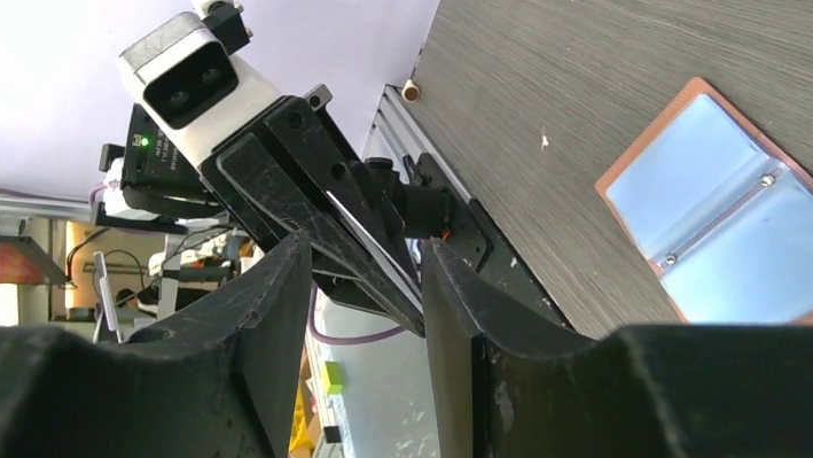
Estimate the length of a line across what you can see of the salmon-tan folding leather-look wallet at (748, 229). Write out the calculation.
Physical span ≈ 10.3 cm
Opposite edges: (677, 307), (803, 170)
Apparent span = sqrt((803 - 677)^2 + (307 - 170)^2) = 186 px
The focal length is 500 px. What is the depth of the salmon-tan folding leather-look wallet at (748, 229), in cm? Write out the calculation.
Distance from the camera = focal length * physical span / apparent span = 500 * 10.3 / 186 = 27.7 cm
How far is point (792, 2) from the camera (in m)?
0.272
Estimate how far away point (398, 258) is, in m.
0.222
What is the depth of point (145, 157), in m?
0.304
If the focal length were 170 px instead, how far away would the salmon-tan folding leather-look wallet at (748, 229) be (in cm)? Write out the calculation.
Distance from the camera = focal length * physical span / apparent span = 170 * 10.3 / 186 = 9.4 cm
